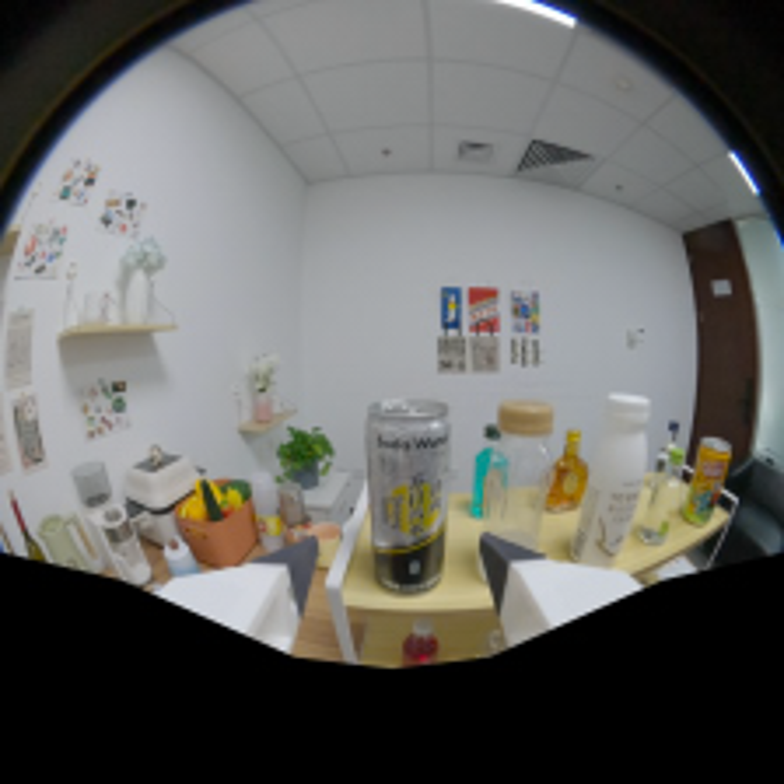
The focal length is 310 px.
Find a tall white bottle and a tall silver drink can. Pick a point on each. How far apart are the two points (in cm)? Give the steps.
Tall white bottle: pixel (621, 460), depth ≈ 17.4 cm
Tall silver drink can: pixel (407, 495), depth ≈ 17.8 cm
Difference in the image plane ≈ 15.9 cm
Depth difference = 17.8 - 17.4 = 0.4 cm
Total distance = √(difference in the image plane² + depth difference²) = √(15.9² + 0.4²) = 15.9 cm
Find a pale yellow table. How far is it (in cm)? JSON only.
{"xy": [460, 603], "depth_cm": 18.2}
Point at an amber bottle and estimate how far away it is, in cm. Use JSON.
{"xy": [565, 474], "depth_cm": 29.0}
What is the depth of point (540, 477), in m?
0.183
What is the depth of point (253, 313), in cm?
138.8
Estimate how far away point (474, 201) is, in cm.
176.6
